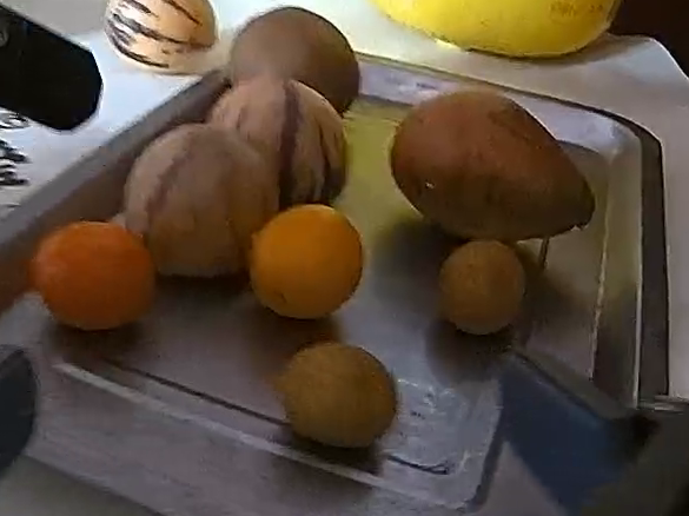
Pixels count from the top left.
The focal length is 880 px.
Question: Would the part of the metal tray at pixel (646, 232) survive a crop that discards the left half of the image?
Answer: yes

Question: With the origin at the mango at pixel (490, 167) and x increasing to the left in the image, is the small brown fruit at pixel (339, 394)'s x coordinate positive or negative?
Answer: positive

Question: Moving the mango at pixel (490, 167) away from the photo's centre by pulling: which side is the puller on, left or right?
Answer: right

